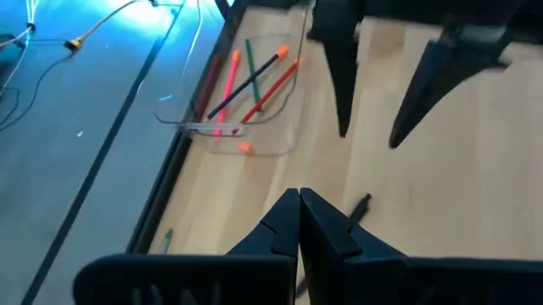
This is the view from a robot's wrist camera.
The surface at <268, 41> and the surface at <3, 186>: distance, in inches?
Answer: About 90.4 inches apart.
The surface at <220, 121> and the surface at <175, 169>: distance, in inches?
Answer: About 3.9 inches apart.
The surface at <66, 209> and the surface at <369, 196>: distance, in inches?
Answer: About 72.2 inches apart.
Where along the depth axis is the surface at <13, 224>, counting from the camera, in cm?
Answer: About 165.4 centimeters.
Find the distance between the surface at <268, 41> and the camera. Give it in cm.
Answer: That's 47.9 centimeters.
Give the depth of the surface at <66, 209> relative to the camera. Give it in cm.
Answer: It's roughly 157.6 centimeters from the lens.
